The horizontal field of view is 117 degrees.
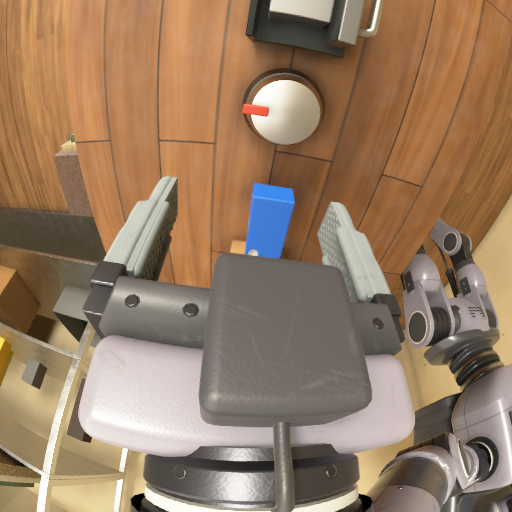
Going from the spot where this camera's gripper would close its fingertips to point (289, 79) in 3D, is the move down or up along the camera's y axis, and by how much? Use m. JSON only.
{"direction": "up", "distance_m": 0.173}

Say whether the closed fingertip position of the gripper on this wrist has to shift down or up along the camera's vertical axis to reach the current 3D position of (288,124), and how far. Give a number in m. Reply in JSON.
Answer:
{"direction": "up", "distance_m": 0.128}

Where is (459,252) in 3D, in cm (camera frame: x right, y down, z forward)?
(81.5, -1.4, 77.3)

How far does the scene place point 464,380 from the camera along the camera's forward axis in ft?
1.542

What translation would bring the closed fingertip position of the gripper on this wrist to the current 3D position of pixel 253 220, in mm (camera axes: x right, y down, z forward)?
(-1, -13, 152)

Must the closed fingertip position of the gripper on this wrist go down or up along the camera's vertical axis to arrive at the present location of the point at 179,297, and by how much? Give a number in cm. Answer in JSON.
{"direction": "down", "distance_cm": 4.3}

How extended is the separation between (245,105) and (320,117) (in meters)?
0.094

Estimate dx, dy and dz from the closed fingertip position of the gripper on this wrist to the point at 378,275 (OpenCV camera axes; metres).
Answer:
(0.060, 0.040, -0.047)

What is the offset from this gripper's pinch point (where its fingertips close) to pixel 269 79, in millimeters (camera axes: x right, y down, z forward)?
(18, -178, 90)

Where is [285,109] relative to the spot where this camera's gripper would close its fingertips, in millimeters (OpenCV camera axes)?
(37, -142, 105)

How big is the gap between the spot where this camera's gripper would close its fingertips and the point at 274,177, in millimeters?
246

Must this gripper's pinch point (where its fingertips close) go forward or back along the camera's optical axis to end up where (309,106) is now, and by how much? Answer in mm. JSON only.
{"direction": "forward", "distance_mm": 102}

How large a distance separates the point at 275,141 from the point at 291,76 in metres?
0.087

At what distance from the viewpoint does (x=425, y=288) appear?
631mm

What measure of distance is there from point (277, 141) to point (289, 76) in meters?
0.086

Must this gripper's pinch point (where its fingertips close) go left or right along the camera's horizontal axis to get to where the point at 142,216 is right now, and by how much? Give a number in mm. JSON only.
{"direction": "left", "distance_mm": 51}

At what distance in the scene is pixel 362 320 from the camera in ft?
0.250

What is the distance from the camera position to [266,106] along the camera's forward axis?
0.854 ft

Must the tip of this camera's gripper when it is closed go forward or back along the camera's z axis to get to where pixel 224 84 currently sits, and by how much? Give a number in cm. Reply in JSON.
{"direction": "forward", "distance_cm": 12.6}

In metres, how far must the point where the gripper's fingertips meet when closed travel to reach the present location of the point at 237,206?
0.275
